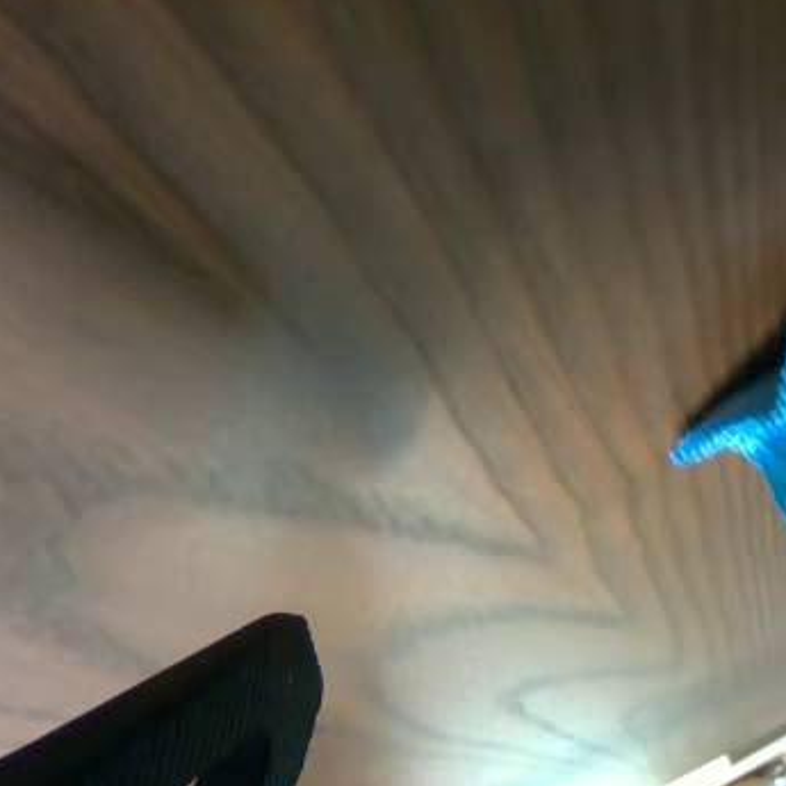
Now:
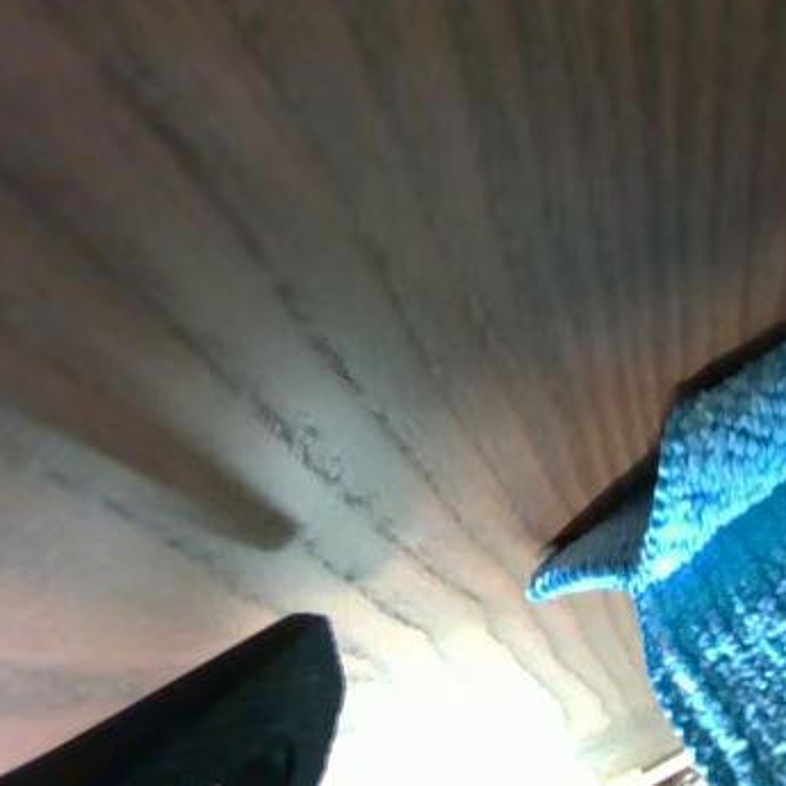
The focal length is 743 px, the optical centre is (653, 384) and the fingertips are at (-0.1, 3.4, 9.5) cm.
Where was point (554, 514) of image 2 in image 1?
[695, 379]
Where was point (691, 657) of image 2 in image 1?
out of view
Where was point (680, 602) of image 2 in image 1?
out of view
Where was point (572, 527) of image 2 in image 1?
[709, 398]
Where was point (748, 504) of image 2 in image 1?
out of view
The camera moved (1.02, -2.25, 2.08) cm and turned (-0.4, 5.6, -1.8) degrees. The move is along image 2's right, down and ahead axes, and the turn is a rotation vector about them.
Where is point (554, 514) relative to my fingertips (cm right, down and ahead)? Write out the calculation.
Same point in image 1: (695, 379)
Lens distortion: small
Without the rotation = (695, 379) rotated by (0.4, -5.6, 1.8) degrees = (623, 374)
Disparity in y = 374 - 514 = -140 px
Pixels from centre = 374 - 384 = -10 px
Depth = (focal length * move down - pixels from centre * move ahead) / disparity = (743 * (-2.25) - (-10) * 2.08) / (-140) = (-1671.75 - (-20.8)) / (-140) = -1650.95 / (-140) = 11.8 cm
Right of the camera = (x - centre x) * depth / focal length = (554 - 653) * 11.8 / 743 = -1.6 cm
Down from the camera = (y - centre y) * depth / focal length = (514 - 384) * 11.8 / 743 = 2.1 cm
Offset = (right, down, depth) - fingertips = (-1.6, 2.1, 11.8) - (-0.1, 3.4, 9.5) = (-1.5, -1.3, 2.3) cm
Between the fingers? no
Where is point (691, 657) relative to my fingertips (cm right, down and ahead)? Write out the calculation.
Same point in image 1: out of view, so can't triangulate
Depth: about 10.1 cm
Right of the camera = (x - centre x) * depth / focal length = (691 - 653) * 10.1 / 743 = 0.5 cm
Down from the camera = (y - centre y) * depth / focal length = (657 - 384) * 10.1 / 743 = 3.7 cm
Offset = (right, down, depth) - fingertips = (0.5, 3.7, 10.1) - (-0.1, 3.4, 9.5) = (0.6, 0.3, 0.6) cm
Between the fingers? yes
